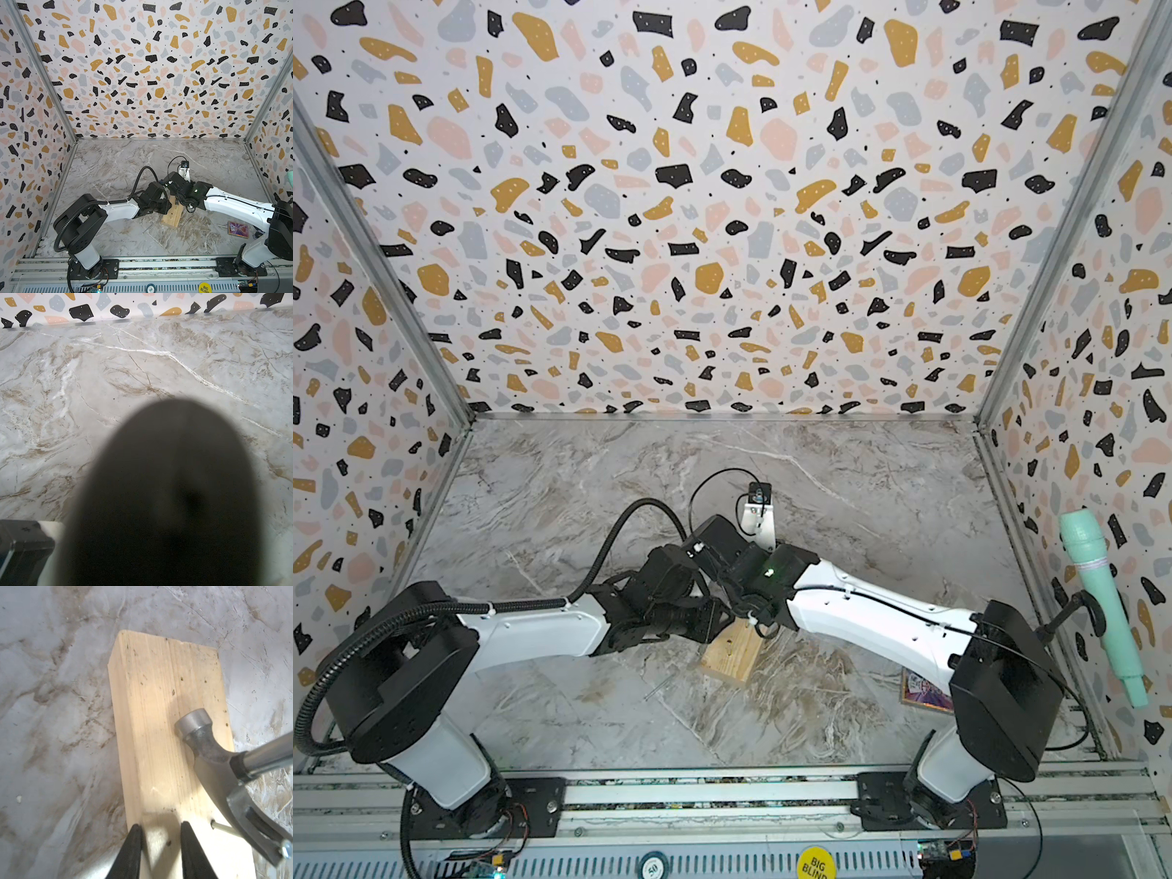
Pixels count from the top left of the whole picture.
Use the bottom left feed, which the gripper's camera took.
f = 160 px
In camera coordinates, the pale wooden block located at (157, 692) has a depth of 10.6 cm.
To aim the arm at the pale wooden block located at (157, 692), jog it 0.2 cm to the left and 6.5 cm up.
